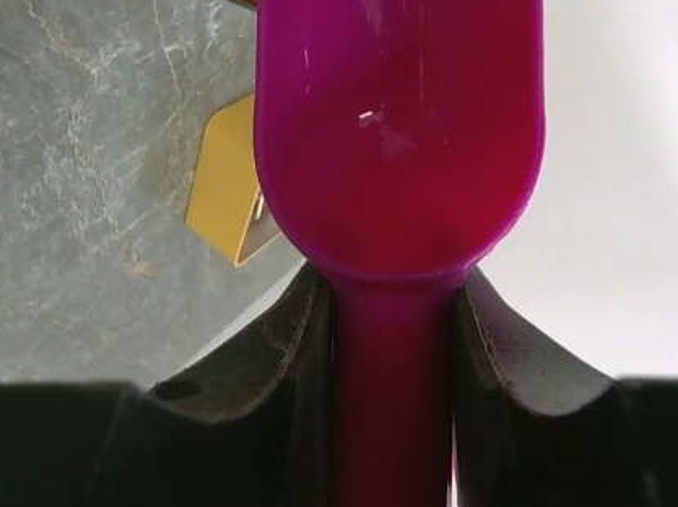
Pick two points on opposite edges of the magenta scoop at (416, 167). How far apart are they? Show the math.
Real span ~ 4.9 cm
Edges: (257, 167), (540, 167)
Span in pixels = 540 - 257 = 283 px
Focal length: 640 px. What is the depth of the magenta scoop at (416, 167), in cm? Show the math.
Distance = focal length * real span / span in pixels = 640 * 4.9 / 283 = 11.1 cm
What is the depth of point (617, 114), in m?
0.585
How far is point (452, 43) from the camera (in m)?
0.108
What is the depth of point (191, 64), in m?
0.347
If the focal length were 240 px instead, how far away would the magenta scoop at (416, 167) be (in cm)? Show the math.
Distance = focal length * real span / span in pixels = 240 * 4.9 / 283 = 4.2 cm
